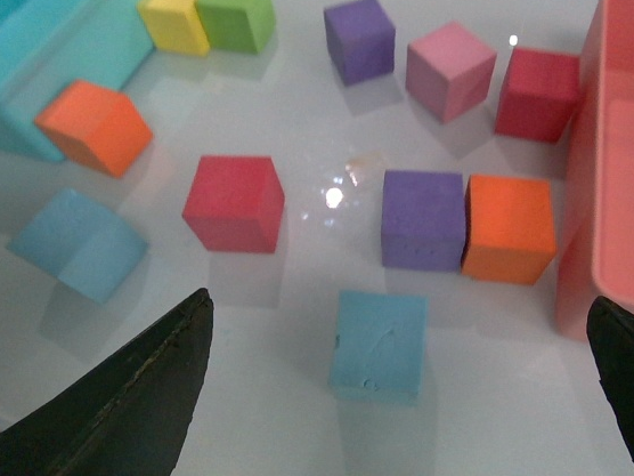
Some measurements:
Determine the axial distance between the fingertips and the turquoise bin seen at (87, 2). 34.0 cm
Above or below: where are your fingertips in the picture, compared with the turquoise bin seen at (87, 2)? Below
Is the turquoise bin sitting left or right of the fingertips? Left
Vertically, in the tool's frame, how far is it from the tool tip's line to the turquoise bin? Up by 2.9 cm
